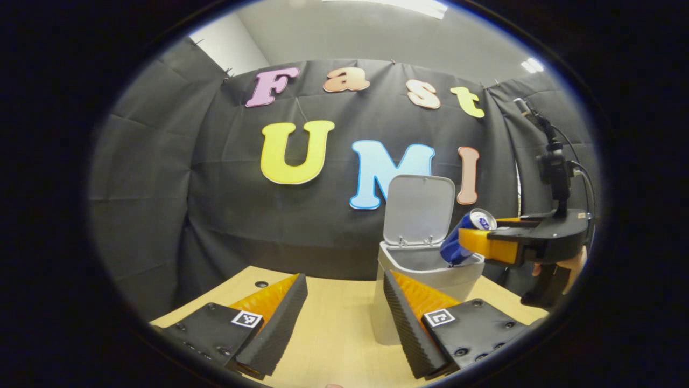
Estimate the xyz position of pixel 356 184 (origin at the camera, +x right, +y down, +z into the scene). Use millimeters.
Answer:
(59, -70, 748)

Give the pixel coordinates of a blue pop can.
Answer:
(452,249)

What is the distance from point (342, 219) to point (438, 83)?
1127mm

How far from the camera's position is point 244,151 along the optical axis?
771 millimetres

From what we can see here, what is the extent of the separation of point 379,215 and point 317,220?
277 millimetres

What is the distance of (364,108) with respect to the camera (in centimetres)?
74.3

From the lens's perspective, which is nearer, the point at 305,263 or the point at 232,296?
the point at 232,296

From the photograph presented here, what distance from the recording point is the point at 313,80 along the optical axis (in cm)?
76.2

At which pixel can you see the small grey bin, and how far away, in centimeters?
(431, 272), 25.3 centimeters

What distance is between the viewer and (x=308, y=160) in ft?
2.472

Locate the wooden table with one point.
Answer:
(333, 334)

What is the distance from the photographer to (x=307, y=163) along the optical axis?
75.4 centimetres

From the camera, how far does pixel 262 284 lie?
627mm

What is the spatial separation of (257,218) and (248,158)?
35.4 centimetres

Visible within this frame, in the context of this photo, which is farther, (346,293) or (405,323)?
(346,293)

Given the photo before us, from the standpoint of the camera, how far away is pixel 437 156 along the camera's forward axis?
2.400 ft

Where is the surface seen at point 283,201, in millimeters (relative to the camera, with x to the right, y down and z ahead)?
(-274, 16, 762)

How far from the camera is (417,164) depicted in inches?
28.55

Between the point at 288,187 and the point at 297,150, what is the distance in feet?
0.666
